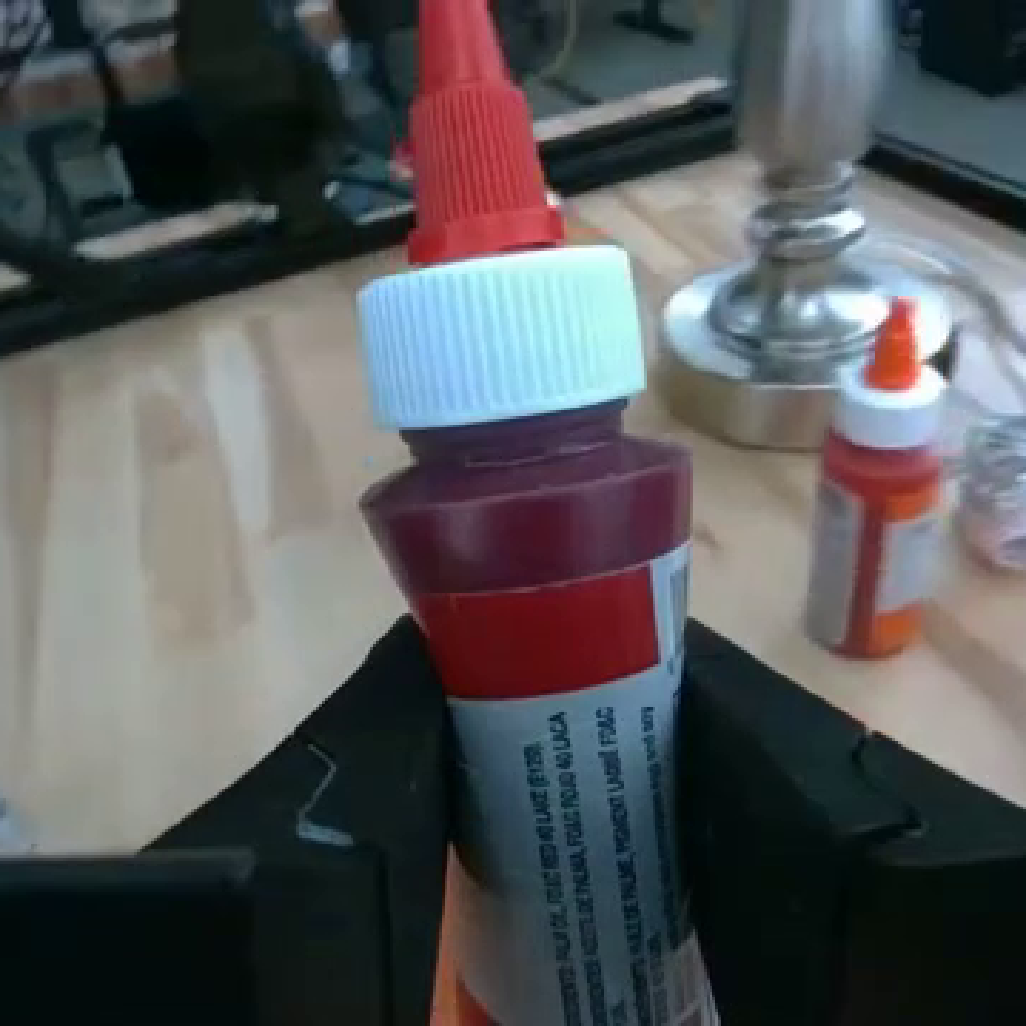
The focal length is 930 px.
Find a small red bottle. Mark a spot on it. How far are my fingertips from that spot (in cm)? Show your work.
Where the fingertips would meet: at (572, 668), depth ≈ 10.9 cm
Small red bottle: at (876, 531), depth ≈ 26.7 cm
Ahead = object depth − fingertip depth = 26.7 − 10.9 = 15.8 cm
Right of the fingertips ≈ 10.3 cm
Down from the fingertips ≈ -1.2 cm
Straight-line distance = √(ahead² + right² + down²) = √(15.8² + 10.3² + (-1.2)²) = 18.9 cm
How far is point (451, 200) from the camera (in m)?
0.084
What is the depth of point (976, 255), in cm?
50.1
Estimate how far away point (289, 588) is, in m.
0.374
